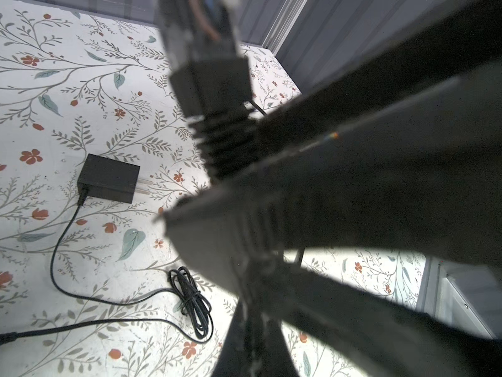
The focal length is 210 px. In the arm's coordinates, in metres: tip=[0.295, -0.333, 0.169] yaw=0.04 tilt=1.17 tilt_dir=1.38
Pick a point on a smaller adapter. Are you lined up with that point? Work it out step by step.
Smaller adapter: pixel (107, 177)
Going straight down, the gripper lands at: (174, 338)
Gap right in the picture ≈ -0.099 m
Gap up in the picture ≈ 0.123 m
Picture right, in the arm's axes = (cos(yaw), sin(yaw)) = (cos(0.04), sin(0.04)) = (0.999, 0.040)
Picture up, in the arm's axes = (-sin(yaw), cos(yaw)) = (-0.040, 0.999)
Move = gap right × picture right + gap up × picture up = -0.099 × (0.999, 0.040) + 0.123 × (-0.040, 0.999) = (-0.104, 0.119) m
New position = tip + move = (0.295, -0.333) + (-0.104, 0.119) = (0.191, -0.214) m
Length of the move = √((-0.104)² + 0.119²) = 0.158 m
Lined up (within 0.02 m)? 0.158 ≥ 0.02, so no
